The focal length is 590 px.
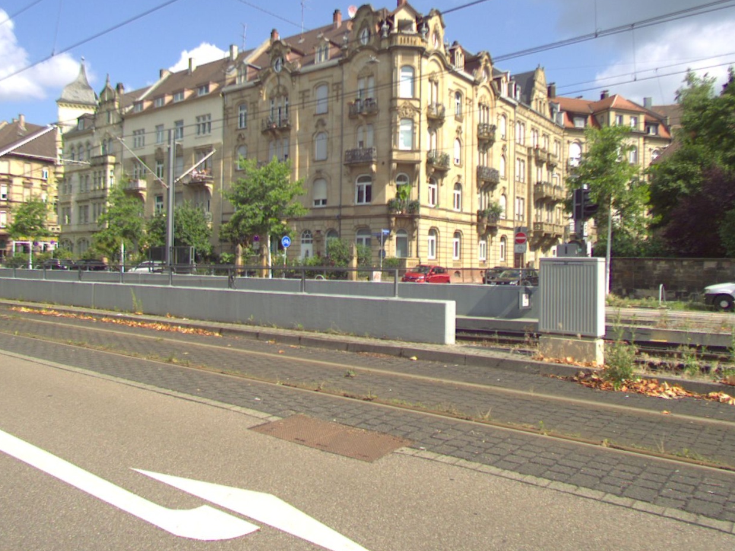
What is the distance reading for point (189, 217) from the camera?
46060 mm

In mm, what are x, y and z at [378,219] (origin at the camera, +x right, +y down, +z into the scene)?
(709, -3900, 41808)

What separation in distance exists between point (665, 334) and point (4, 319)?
14827 mm

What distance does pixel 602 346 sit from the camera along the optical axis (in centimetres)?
763

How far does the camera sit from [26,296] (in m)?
16.6

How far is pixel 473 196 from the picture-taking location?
1934 inches

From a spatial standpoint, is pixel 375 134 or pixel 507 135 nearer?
pixel 375 134

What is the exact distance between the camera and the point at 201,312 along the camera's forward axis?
1216 cm

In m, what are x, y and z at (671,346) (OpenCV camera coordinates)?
(6.34, 1.43, 12.99)

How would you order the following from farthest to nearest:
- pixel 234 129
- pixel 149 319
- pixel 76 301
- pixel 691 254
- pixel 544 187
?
1. pixel 544 187
2. pixel 234 129
3. pixel 691 254
4. pixel 76 301
5. pixel 149 319

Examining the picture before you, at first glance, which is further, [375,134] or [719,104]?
[375,134]

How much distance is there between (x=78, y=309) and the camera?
14.4 metres

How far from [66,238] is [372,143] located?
1732 inches

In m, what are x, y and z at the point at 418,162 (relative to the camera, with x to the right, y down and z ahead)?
(3.48, -7.60, 41.04)

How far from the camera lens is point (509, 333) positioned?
49.4 ft

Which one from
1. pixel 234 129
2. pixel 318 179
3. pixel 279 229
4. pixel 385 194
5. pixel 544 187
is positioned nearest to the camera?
pixel 279 229

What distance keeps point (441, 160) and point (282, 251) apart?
44.6 ft

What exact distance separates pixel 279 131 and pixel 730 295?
114 feet

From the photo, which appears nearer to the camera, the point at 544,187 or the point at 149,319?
the point at 149,319

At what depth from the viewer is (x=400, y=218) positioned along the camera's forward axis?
41738 millimetres

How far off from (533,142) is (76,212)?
5119cm

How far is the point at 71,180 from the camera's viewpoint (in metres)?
66.7

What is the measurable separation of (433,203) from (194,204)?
23.3 m
